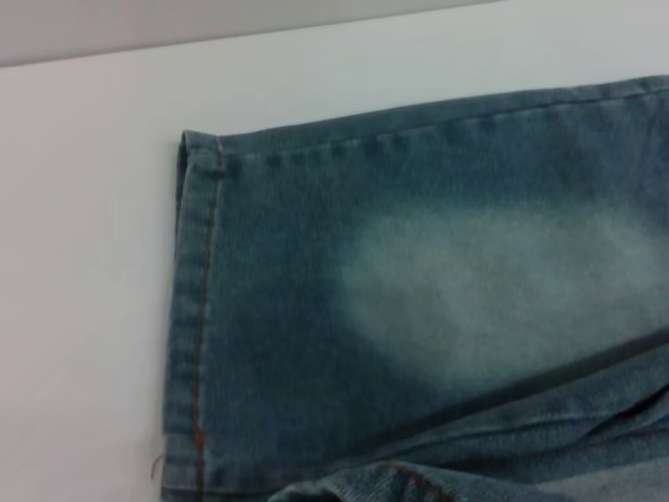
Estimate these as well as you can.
Would you say the spot at pixel (228, 21) or the spot at pixel (142, 256) is farther from the camera? Reply in plain English.
Of the spot at pixel (228, 21) and the spot at pixel (142, 256), the more remote from the camera is the spot at pixel (228, 21).
I want to know how far the spot at pixel (17, 379) is from the camera. Reply in plain English.
The spot at pixel (17, 379) has a depth from the camera of 0.285 meters.
From the camera, how far is the spot at pixel (81, 331)? Reply in plain English.
From where the picture was taken, the spot at pixel (81, 331) is about 0.296 meters away.
depth of the spot at pixel (119, 360)
Reply in plain English.
The distance between the lens and the spot at pixel (119, 360) is 0.291 meters.
i need the depth for the spot at pixel (31, 277)
Reply in plain English.
In camera coordinates, the spot at pixel (31, 277) has a depth of 0.307 meters.
From where this photo was taken, how far away is the spot at pixel (158, 124)? Reply in plain English.
Measured from the camera, the spot at pixel (158, 124) is 0.356 meters away.
I'm wondering how far the spot at pixel (158, 124) is from the spot at pixel (31, 277). Reply in plain English.
The actual distance between the spot at pixel (31, 277) and the spot at pixel (158, 124) is close to 0.107 meters.
What's the spatial distance between the spot at pixel (119, 360) and the spot at pixel (228, 21)? Reply in plain English.
Between the spot at pixel (119, 360) and the spot at pixel (228, 21), the distance is 0.211 meters.
